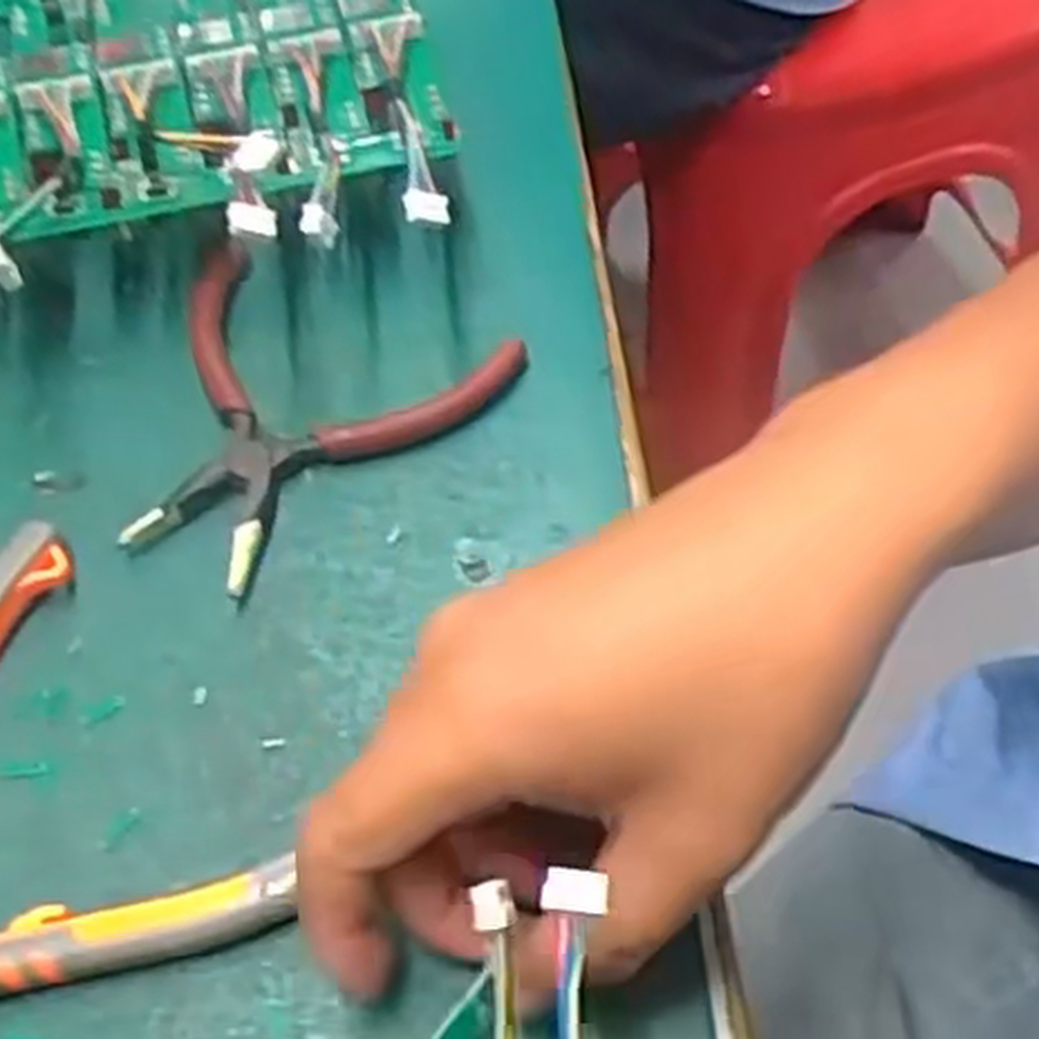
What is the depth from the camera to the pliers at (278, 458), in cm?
39.1
